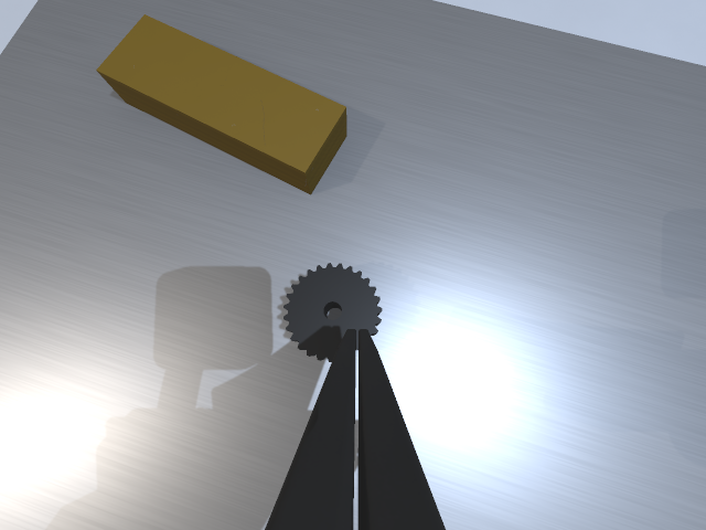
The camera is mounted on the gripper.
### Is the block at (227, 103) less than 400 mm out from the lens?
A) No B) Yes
B

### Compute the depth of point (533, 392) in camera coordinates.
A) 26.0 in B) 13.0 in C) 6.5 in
C

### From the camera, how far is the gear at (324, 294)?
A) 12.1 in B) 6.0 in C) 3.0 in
B

